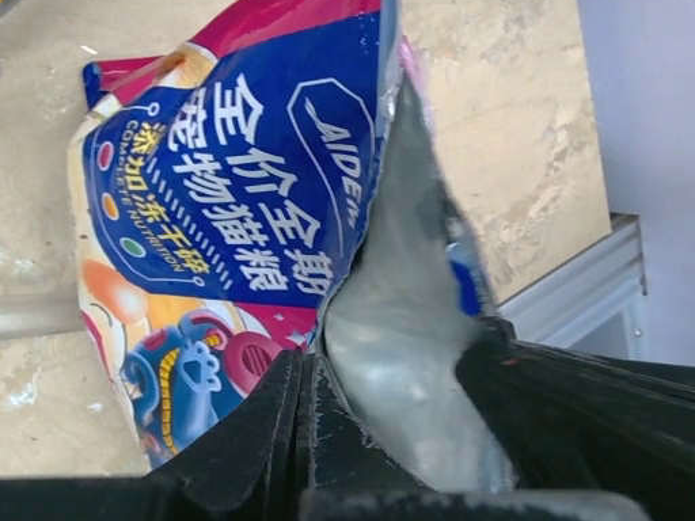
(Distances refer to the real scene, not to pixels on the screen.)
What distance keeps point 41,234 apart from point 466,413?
308mm

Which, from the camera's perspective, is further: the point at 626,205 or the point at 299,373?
the point at 626,205

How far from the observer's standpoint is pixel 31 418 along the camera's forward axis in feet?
1.244

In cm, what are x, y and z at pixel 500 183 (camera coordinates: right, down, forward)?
(14.1, -7.1, 54.2)

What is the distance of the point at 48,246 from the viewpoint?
364 mm

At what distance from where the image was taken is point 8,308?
0.359m

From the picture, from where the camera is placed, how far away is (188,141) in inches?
7.34

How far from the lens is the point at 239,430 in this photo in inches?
3.68

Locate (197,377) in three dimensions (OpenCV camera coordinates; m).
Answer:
(-0.060, 0.047, 0.231)

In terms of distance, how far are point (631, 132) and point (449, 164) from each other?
219 millimetres

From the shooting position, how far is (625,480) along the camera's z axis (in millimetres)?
122

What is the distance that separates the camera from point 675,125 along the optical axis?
0.554 meters

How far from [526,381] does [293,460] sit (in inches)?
3.06

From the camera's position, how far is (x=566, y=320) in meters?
0.615

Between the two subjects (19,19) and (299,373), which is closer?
(299,373)

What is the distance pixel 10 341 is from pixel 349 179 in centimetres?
31.0

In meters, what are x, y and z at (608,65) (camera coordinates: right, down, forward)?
(0.257, -0.191, 0.579)

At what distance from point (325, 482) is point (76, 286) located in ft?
1.146

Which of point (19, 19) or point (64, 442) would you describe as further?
point (64, 442)

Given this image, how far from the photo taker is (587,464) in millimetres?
131

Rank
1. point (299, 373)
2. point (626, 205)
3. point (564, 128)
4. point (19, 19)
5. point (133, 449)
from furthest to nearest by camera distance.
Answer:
point (626, 205) > point (564, 128) > point (133, 449) > point (19, 19) > point (299, 373)

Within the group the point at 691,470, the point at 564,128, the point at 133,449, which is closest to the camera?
the point at 691,470

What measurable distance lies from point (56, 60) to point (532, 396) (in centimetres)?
33.8
